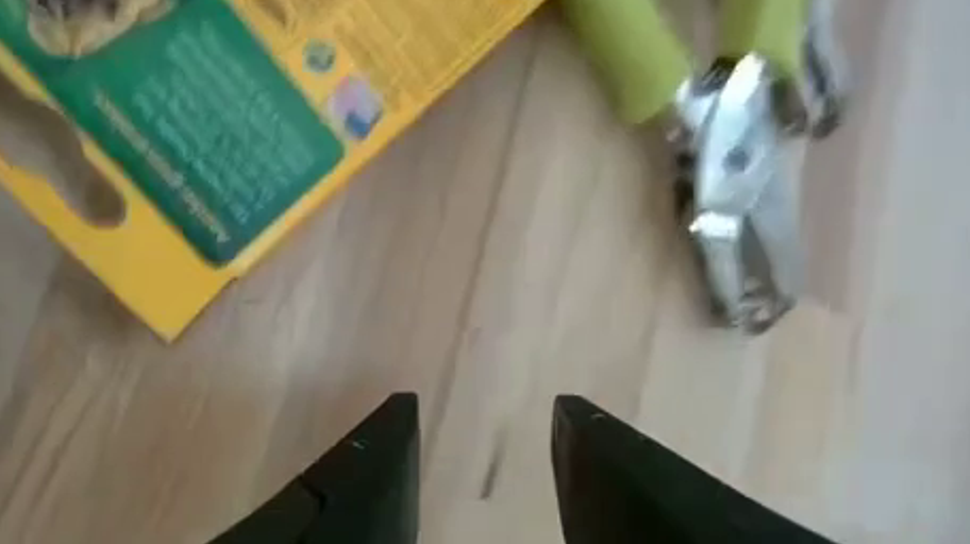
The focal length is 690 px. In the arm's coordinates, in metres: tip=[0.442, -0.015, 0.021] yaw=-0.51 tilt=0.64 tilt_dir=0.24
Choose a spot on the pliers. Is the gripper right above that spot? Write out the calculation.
Pliers: at (745, 98)
Where the gripper would land: (392, 405)
Offset right in the picture ≈ 0.084 m
Offset up in the picture ≈ 0.072 m
Picture right, in the arm's axes = (cos(yaw), sin(yaw)) = (cos(-0.51), sin(-0.51)) = (0.873, -0.488)
Picture up, in the arm's axes = (-sin(yaw), cos(yaw)) = (0.488, 0.873)
Move = offset right × picture right + offset up × picture up = 0.084 × (0.873, -0.488) + 0.072 × (0.488, 0.873) = (0.108, 0.022) m
Goal = tip + move = (0.442, -0.015) + (0.108, 0.022) = (0.550, 0.007) m
Distance to move = √(0.108² + 0.022²) = 0.110 m
Lined up (within 0.02 m)? 0.110 ≥ 0.02, so no
